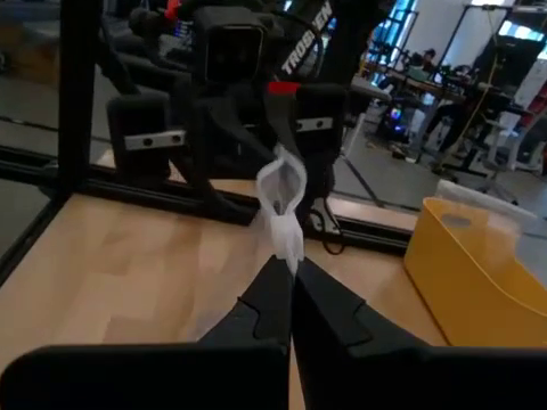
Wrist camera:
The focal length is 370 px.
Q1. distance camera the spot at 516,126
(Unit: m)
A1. 3.948 metres

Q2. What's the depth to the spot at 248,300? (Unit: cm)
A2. 7.4 centimetres

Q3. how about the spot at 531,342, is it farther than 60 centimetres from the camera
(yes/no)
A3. no

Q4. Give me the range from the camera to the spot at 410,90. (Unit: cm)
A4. 442.0 centimetres

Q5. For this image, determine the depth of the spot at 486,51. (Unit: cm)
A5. 391.2 centimetres

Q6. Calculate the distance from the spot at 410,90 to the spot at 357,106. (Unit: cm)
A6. 386.1 centimetres

